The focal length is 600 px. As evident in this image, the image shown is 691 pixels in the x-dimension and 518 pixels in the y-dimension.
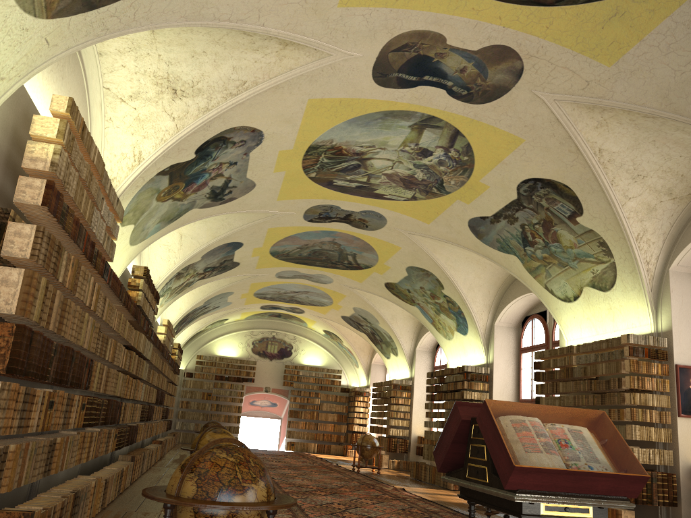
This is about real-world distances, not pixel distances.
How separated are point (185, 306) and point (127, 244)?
12.9 m

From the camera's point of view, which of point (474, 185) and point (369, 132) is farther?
point (474, 185)

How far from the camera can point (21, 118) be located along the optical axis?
682 cm

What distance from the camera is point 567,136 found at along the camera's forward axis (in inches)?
428

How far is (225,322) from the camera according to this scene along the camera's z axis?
34.8 meters

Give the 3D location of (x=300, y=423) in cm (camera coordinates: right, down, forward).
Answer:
(-256, 874, 3418)

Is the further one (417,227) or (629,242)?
(417,227)

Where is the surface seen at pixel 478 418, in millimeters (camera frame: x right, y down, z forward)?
(1245, 1386, 5617)

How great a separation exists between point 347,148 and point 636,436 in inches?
318

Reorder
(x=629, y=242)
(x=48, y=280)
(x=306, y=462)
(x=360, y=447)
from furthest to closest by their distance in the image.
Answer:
(x=306, y=462) → (x=360, y=447) → (x=629, y=242) → (x=48, y=280)

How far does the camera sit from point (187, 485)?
4.68 m

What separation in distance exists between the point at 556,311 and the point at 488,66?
7770mm

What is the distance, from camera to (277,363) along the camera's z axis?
35.5 m

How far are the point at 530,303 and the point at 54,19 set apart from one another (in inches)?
626

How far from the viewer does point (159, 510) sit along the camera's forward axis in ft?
32.7

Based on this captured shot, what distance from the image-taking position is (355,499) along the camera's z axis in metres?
13.7

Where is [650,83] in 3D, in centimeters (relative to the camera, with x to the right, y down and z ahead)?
(459, -282, 900)

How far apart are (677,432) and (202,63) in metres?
10.8

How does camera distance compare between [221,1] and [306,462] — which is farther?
[306,462]

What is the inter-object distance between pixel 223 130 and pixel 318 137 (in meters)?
2.25

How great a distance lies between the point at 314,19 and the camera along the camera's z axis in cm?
842

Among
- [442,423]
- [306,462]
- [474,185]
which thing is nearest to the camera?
[474,185]

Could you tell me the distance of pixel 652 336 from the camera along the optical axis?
1226 centimetres
